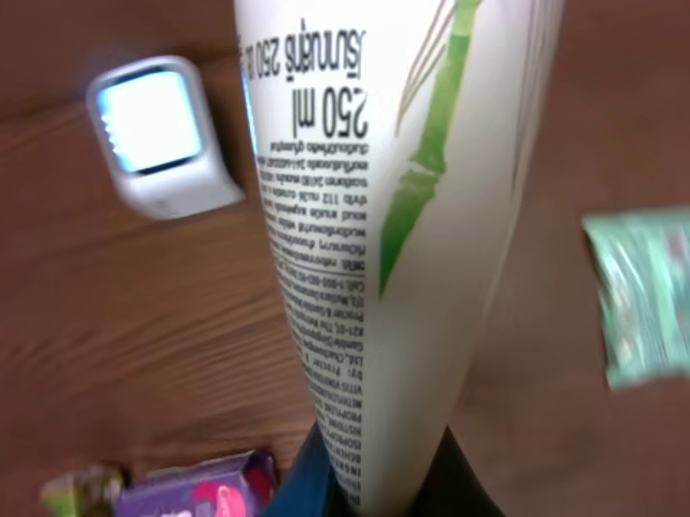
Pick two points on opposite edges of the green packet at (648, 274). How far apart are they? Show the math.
Actual span ≈ 13.6 cm
Opposite edges: (639, 211), (664, 376)
Apparent span = √((664 - 639)² + (376 - 211)²) = 167 px
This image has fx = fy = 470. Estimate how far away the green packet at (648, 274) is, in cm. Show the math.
Distance from the camera = focal length × actual span / apparent span = 470 × 13.6 / 167 = 38.3 cm
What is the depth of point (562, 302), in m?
0.39
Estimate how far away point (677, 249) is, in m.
0.37
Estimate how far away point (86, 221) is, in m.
0.48
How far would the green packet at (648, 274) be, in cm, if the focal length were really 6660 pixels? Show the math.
Distance from the camera = focal length × actual span / apparent span = 6660 × 13.6 / 167 = 542.4 cm
